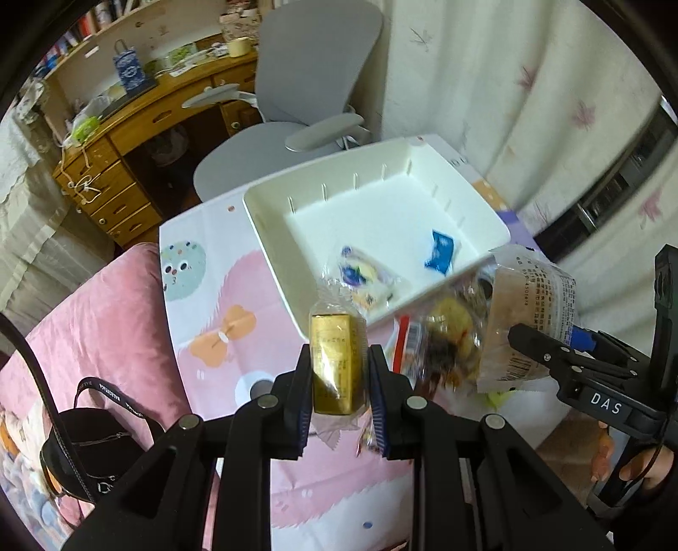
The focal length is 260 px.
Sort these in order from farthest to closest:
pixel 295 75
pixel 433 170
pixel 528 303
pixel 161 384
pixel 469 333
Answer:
pixel 295 75, pixel 161 384, pixel 433 170, pixel 469 333, pixel 528 303

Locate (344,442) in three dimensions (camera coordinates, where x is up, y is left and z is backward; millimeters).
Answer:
(-195, -9, -289)

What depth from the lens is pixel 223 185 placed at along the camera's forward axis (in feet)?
2.385

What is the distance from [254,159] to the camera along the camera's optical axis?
761 mm

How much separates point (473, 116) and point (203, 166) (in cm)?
84.4

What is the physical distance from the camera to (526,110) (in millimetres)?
276

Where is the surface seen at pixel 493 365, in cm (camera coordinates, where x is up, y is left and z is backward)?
(-5.9, -11.6, -16.4)

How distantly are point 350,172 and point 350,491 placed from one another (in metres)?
0.473

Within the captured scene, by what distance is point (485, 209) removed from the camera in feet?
1.088

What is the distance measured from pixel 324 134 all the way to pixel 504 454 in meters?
0.578

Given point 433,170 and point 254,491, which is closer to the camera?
point 254,491

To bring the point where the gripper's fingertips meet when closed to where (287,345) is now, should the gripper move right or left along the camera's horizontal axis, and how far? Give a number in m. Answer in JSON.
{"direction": "left", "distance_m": 0.068}

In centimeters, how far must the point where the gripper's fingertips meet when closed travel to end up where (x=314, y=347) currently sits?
3.3

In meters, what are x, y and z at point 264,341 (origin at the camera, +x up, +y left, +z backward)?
(-0.073, 0.099, -0.341)

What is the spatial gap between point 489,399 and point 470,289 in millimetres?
161

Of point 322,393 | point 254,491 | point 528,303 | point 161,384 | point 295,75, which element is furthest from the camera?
point 295,75

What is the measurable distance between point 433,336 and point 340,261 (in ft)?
0.504

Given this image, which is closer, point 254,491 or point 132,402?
point 254,491

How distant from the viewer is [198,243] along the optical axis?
1.327 ft

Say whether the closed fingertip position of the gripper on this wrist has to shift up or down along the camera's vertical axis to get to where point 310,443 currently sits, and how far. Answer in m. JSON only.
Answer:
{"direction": "down", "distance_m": 0.163}

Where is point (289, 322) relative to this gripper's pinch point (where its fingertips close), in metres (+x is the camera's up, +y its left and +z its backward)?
(-0.013, 0.066, -0.221)

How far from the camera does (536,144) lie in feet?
0.984

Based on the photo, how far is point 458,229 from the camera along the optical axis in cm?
40.6

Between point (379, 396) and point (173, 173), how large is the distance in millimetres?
1654

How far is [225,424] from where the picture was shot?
70mm

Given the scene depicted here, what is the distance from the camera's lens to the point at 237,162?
2.491 ft

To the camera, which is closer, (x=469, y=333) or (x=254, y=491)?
(x=254, y=491)
